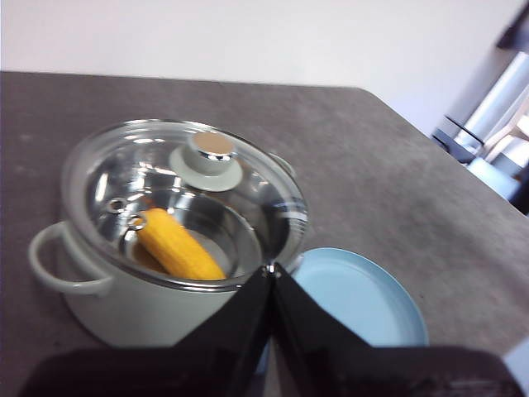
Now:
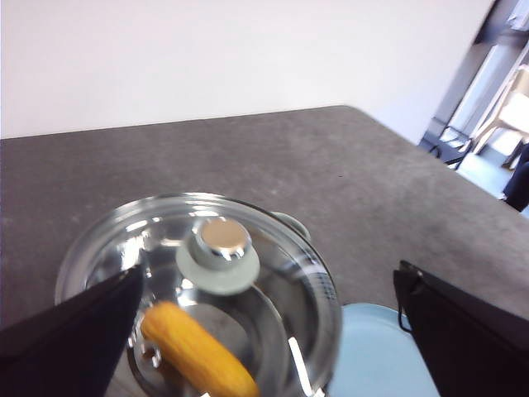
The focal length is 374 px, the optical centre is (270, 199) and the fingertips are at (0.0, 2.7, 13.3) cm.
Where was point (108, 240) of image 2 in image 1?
[115, 147]
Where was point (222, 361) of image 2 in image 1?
[200, 256]
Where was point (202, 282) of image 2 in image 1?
[189, 179]
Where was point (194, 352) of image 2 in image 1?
[176, 246]
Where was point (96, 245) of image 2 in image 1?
[103, 149]
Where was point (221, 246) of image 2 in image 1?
[208, 151]
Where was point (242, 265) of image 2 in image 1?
[226, 172]
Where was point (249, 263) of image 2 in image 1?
[232, 172]
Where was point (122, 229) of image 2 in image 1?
[129, 141]
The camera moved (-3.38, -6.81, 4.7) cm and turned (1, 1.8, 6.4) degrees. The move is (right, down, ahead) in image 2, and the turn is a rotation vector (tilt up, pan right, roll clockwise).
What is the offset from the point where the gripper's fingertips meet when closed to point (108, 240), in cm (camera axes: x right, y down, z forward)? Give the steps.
Same point in image 1: (115, 147)
Lens distortion: small
Corrected for the turn = (115, 147) rotated by (-1, -1.8, -6.4) degrees = (97, 171)
Disparity in y = 171 - 240 = -69 px
Pixels from centre = 171 - 199 = -28 px
Depth = (focal length · move down - pixels from centre · move ahead) / disparity = (374 · (-6.81) - (-28) · 4.7) / (-69) = (-2546.94 - (-131.6)) / (-69) = -2415.34 / (-69) = 35.0 cm
Right of the camera = (x - centre x) · depth / focal length = (108 - 270) · 35.0 / 374 = -15.2 cm
Down from the camera = (y - centre y) · depth / focal length = (240 - 199) · 35.0 / 374 = 3.8 cm
From the fingertips = (right, down, depth) - fingertips = (-15.2, 3.8, 35.0) - (0.0, 2.7, 13.3) = (-15.2, 1.1, 21.7) cm
If I closed now, would that point be between the fingertips? no
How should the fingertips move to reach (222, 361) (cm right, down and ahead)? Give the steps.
Same point in image 1: (200, 256)
Lens distortion: small
Corrected for the turn = (200, 256) rotated by (-1, -1.8, -6.4) degrees = (195, 271)
Disparity in y = 271 - 361 = -90 px
Pixels from centre = 271 - 199 = 72 px
Depth = (focal length · move down - pixels from centre · move ahead) / disparity = (374 · (-6.81) - 72 · 4.7) / (-90) = (-2546.94 - 338.4) / (-90) = -2885.34 / (-90) = 32.1 cm
Right of the camera = (x - centre x) · depth / focal length = (222 - 270) · 32.1 / 374 = -4.1 cm
Down from the camera = (y - centre y) · depth / focal length = (361 - 199) · 32.1 / 374 = 13.9 cm
From the fingertips = (right, down, depth) - fingertips = (-4.1, 13.9, 32.1) - (0.0, 2.7, 13.3) = (-4.1, 11.2, 18.8) cm
If I closed now, would that point be between the fingertips? no
